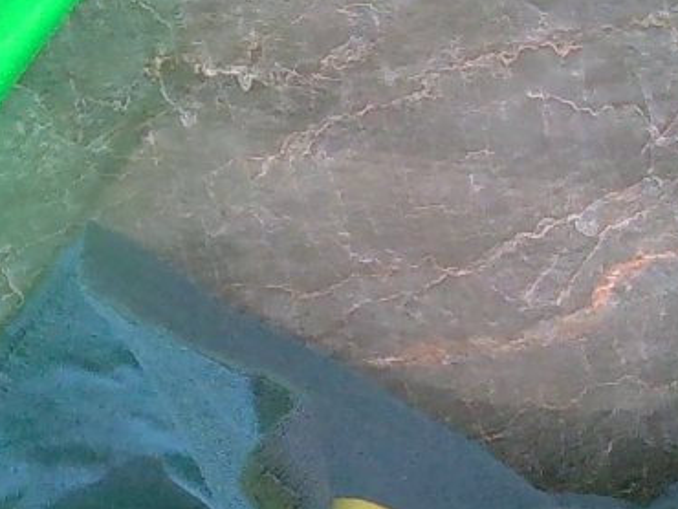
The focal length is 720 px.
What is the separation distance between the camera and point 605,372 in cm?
29.0

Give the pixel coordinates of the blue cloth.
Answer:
(292,478)

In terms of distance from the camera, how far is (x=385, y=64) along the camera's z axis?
10.78 inches

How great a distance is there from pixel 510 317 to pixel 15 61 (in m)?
0.198

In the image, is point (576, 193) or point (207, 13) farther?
point (576, 193)

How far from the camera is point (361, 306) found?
0.888ft

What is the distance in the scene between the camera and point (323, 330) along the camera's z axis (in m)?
0.268

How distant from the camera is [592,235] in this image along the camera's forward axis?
0.951ft

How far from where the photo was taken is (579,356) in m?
0.288

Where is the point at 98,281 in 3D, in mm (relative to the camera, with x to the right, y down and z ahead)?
(-82, 9, 242)

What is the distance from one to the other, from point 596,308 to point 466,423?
0.229ft

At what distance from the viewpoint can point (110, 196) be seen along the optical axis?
0.253 m

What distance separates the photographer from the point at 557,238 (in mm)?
287

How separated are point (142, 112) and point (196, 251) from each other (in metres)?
0.053

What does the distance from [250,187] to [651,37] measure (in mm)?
173

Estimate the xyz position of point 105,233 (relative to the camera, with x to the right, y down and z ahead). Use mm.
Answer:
(-83, -7, 252)

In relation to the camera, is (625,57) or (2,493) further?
(625,57)
